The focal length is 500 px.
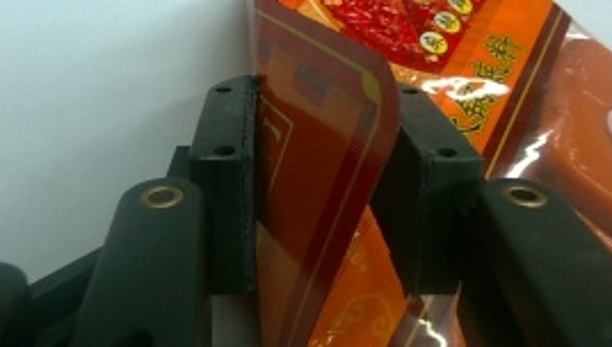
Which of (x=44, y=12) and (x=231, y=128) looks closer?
(x=231, y=128)

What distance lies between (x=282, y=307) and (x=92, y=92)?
0.07 m

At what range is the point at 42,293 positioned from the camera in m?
0.07

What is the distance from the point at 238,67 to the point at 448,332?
0.266 feet

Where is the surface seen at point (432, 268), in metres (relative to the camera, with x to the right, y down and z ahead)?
(0.021, 0.016, 0.087)

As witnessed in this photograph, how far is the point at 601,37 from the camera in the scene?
8.09 inches

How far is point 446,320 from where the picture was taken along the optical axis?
104 millimetres

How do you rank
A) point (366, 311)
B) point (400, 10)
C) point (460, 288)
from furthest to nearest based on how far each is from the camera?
point (400, 10)
point (366, 311)
point (460, 288)

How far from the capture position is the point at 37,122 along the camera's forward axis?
104mm

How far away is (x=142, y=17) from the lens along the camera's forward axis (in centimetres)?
12.4

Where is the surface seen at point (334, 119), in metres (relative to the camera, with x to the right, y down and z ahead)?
(0.004, -0.008, 0.078)

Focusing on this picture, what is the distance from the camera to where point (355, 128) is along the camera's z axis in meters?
0.07

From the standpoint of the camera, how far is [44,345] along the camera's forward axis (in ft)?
0.20

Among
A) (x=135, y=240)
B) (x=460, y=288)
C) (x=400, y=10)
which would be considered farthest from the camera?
(x=400, y=10)

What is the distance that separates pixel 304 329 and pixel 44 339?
1.52 inches

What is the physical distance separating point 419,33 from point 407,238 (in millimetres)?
83

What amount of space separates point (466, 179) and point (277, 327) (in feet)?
0.13

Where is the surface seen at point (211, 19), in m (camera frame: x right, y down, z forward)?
(-0.026, -0.042, 0.133)

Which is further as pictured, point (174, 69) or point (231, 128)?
point (174, 69)

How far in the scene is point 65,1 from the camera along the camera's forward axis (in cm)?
11.7

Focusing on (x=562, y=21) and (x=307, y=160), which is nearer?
(x=307, y=160)

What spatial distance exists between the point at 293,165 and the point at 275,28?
0.03 m

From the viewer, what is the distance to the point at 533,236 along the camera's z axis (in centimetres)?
6.8
